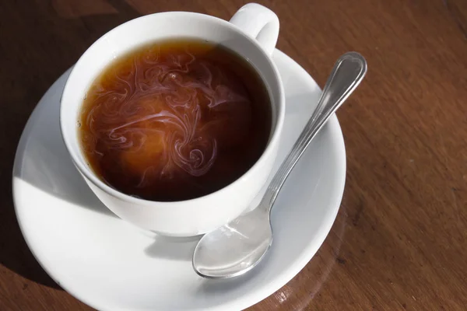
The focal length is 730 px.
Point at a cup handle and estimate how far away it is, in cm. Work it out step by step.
Location: (258, 25)
Edges: (240, 8), (276, 42)
Size in the image = sqrt((276 - 240)^2 + (42 - 8)^2) = 50 px
Actual size ≈ 2.2 cm
Depth = focal length * actual size / size in the image = 730 * 2.2 / 50 = 32.1 cm
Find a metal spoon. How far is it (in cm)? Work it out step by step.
Location: (255, 223)
Edges: (212, 277), (361, 57)
Size in the image = sqrt((361 - 212)^2 + (277 - 57)^2) = 266 px
Actual size ≈ 11.5 cm
Depth = focal length * actual size / size in the image = 730 * 11.5 / 266 = 31.6 cm
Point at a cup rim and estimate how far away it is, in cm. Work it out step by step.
Location: (212, 194)
Edges: (70, 155), (282, 82)
Size in the image = sqrt((282 - 70)^2 + (155 - 82)^2) = 224 px
Actual size ≈ 8.5 cm
Depth = focal length * actual size / size in the image = 730 * 8.5 / 224 = 27.7 cm
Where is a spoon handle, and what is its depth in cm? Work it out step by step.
Location: (320, 116)
Edges: (262, 206), (359, 54)
Size in the image = sqrt((359 - 262)^2 + (206 - 54)^2) = 180 px
Actual size ≈ 8.1 cm
Depth = focal length * actual size / size in the image = 730 * 8.1 / 180 = 32.9 cm
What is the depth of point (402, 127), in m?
0.357
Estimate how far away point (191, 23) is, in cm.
31.9
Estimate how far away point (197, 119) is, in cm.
32.2
